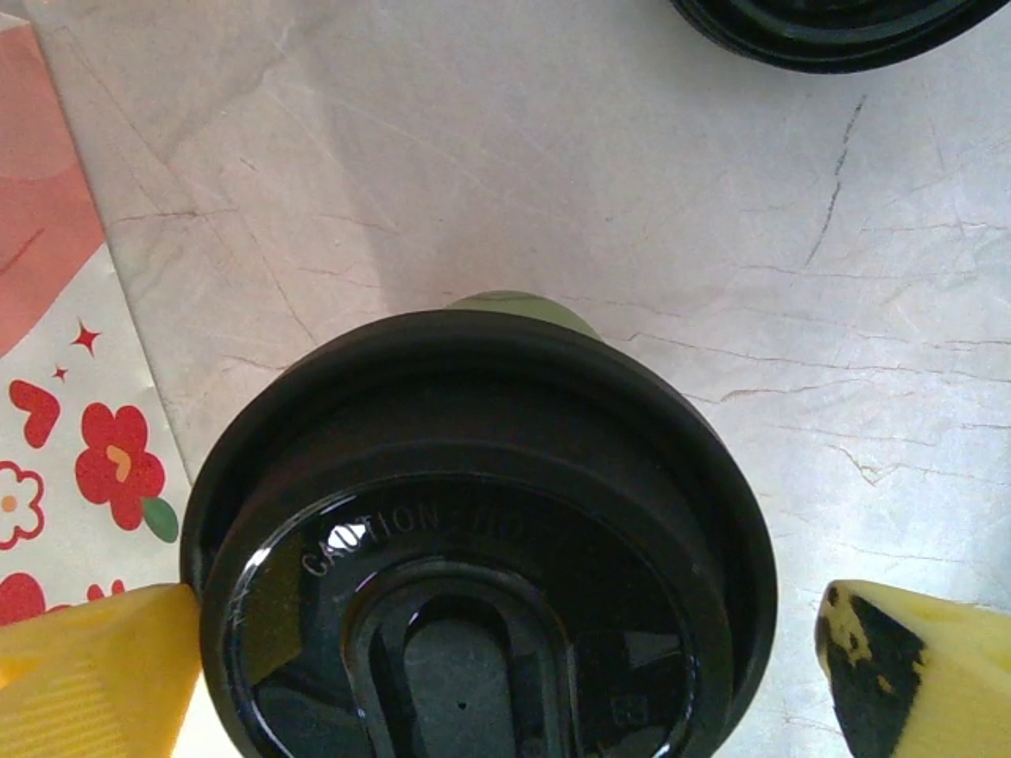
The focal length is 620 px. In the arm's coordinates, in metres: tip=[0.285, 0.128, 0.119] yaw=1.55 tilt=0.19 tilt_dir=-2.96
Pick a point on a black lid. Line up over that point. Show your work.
Black lid: at (471, 540)
Going straight down, the gripper lands at: (508, 615)
Gap right in the image ≈ -0.003 m
Gap up in the image ≈ 0.021 m
Image right, in the arm's axes = (cos(yaw), sin(yaw)) = (cos(1.55), sin(1.55)) = (0.021, 1.000)
Image up, in the arm's axes = (-sin(yaw), cos(yaw)) = (-1.000, 0.021)
Move = gap right × image right + gap up × image up = -0.003 × (0.021, 1.000) + 0.021 × (-1.000, 0.021) = (-0.021, -0.003) m
New position = tip + move = (0.285, 0.128) + (-0.021, -0.003) = (0.264, 0.125) m
Distance to move = √((-0.021)² + (-0.003)²) = 0.021 m
Lined up to begin with (within 0.02 m)? 0.021 ≥ 0.02, so no
